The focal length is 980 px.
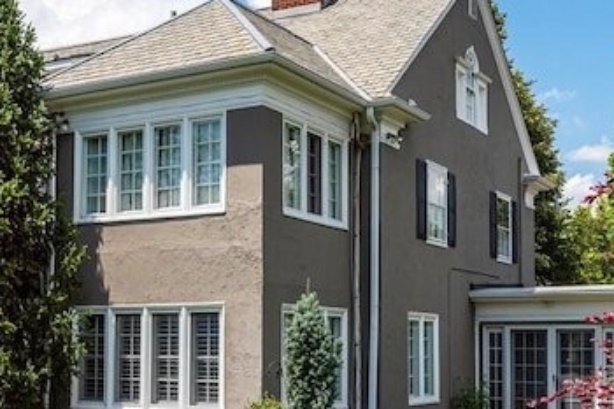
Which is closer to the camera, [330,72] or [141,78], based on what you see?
[141,78]

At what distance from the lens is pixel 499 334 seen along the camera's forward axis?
18067 mm

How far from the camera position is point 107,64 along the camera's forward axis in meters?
13.8

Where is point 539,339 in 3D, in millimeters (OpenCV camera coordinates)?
(4122, 2408, 17735)

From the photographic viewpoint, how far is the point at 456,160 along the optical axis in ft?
58.0

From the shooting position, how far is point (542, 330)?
17664mm

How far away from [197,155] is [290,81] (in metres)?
1.55

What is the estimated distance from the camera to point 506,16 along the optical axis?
3153 cm

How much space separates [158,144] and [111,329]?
258cm

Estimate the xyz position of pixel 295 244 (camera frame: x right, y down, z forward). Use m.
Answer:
(-0.15, 0.53, 12.89)

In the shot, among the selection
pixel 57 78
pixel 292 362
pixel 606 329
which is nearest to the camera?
pixel 292 362

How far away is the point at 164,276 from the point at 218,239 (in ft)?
3.18

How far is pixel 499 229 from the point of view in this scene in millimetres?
19681

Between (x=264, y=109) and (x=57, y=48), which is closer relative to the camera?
(x=264, y=109)

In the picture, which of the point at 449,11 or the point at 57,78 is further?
the point at 449,11

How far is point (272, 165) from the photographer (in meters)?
12.5

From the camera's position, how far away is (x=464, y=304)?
1761 centimetres

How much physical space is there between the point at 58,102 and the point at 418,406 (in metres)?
7.21

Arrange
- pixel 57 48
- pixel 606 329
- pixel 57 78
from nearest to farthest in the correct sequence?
pixel 57 78
pixel 606 329
pixel 57 48

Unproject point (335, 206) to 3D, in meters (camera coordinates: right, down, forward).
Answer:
(0.41, 0.03, 14.15)

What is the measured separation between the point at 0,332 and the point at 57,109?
335 centimetres

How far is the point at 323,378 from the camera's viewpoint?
11516mm

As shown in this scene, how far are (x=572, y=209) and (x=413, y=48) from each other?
2347 centimetres
